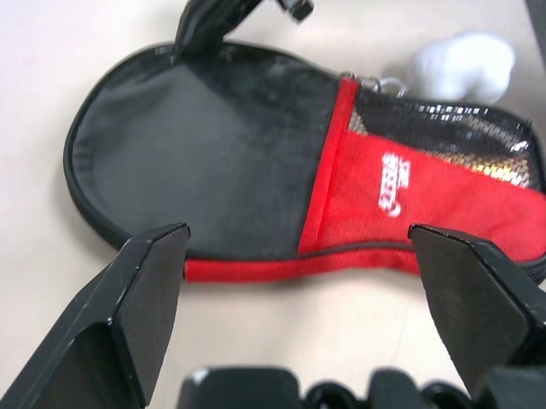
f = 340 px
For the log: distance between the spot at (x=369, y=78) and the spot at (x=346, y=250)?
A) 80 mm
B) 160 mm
B) 160 mm
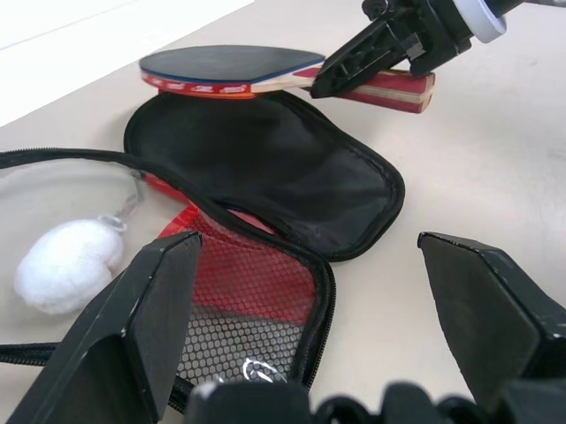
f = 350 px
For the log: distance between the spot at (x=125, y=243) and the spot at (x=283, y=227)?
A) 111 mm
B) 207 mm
A) 111 mm
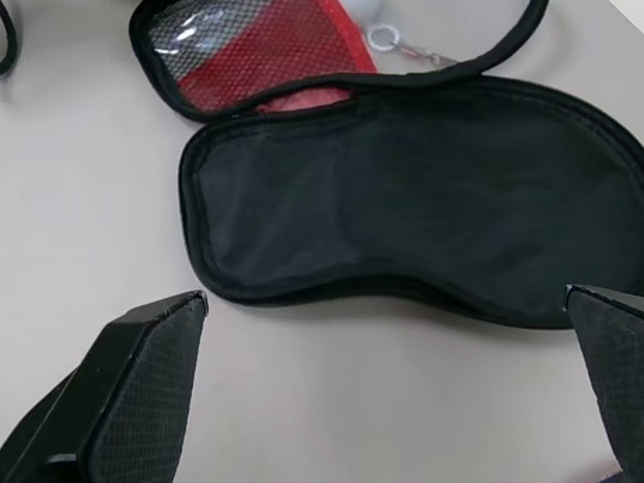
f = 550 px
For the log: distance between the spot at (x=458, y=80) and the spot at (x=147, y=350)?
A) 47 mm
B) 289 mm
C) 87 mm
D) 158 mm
B) 289 mm
